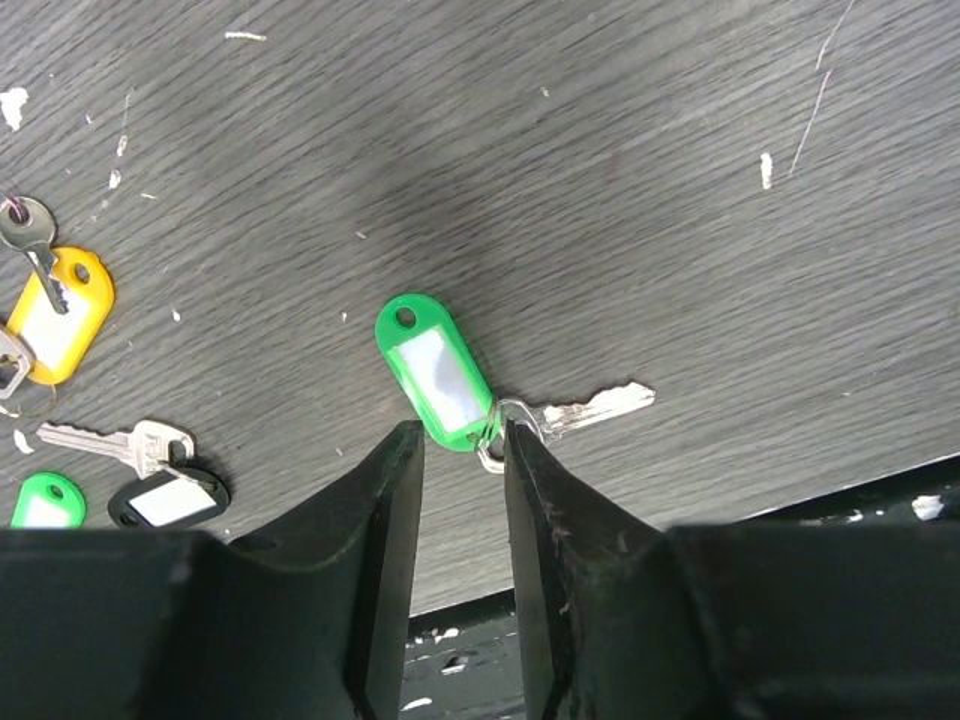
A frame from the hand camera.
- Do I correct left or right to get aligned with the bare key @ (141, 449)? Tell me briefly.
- The answer is left.
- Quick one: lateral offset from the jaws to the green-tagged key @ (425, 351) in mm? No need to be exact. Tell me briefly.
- Looks like 10 millimetres to the left.
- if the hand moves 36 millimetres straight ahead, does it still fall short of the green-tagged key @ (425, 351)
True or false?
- false
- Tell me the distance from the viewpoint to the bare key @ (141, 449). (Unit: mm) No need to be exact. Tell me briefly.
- The bare key @ (141, 449) sits about 185 millimetres away.
